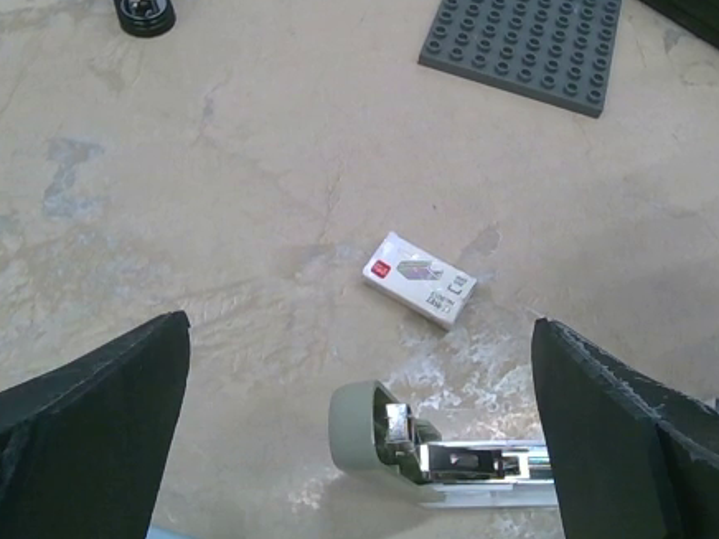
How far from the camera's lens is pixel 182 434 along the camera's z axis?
0.309m

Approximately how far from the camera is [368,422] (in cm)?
20.3

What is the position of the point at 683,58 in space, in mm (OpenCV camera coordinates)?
(238, -155, 449)

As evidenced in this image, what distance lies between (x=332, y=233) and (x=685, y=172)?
23.3 cm

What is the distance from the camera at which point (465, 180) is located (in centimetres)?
38.7

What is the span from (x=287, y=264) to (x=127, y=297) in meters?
0.083

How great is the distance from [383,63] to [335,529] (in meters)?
0.289

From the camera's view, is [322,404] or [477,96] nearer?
[322,404]

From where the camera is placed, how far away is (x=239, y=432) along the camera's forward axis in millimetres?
311

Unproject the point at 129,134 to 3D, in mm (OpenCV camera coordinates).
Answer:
(-137, -81, 387)

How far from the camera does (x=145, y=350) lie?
0.125 m

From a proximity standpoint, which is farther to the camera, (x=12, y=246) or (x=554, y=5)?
(x=554, y=5)

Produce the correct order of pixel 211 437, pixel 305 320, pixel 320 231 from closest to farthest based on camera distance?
pixel 211 437 < pixel 305 320 < pixel 320 231

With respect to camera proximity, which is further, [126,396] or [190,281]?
[190,281]

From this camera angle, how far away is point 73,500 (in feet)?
0.321

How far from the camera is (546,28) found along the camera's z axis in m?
0.442

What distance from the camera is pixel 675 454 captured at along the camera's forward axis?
77 millimetres

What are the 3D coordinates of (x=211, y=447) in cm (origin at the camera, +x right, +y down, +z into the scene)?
(-6.8, 8.2, 30.7)

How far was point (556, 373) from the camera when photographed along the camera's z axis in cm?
12.7

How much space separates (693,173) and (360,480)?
0.933 feet

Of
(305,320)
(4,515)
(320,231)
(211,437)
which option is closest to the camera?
(4,515)

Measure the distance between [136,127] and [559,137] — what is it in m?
0.265

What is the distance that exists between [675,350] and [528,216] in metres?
0.109
